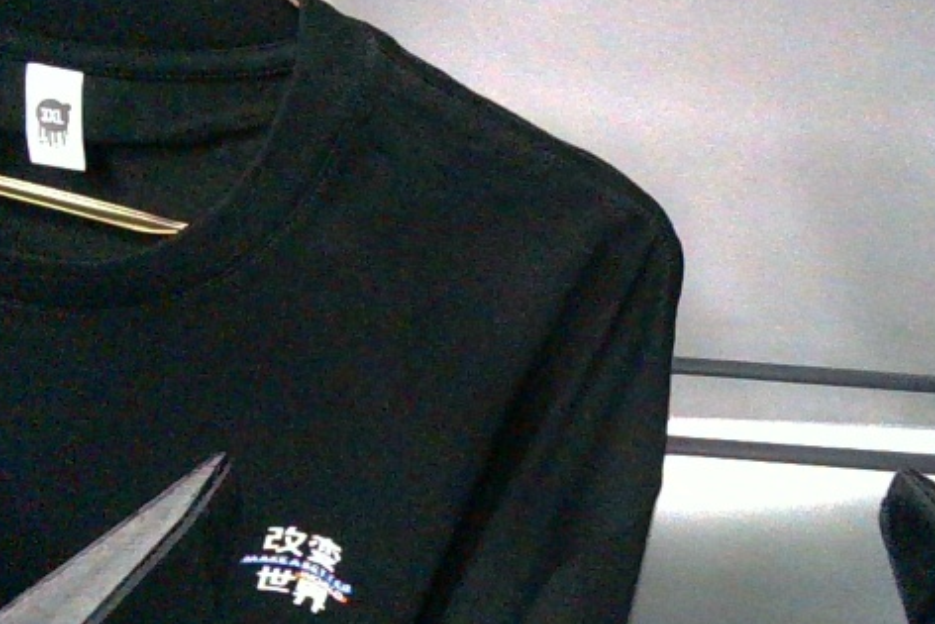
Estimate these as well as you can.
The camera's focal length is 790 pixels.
For the white neck label near column 56, row 117 to stay on its side of the gripper but get farther away, must it move right or left in the camera's view?
left
To put the black T-shirt near column 244, row 369 dead centre, is aiming the camera a bit more to the right the correct fix?
no
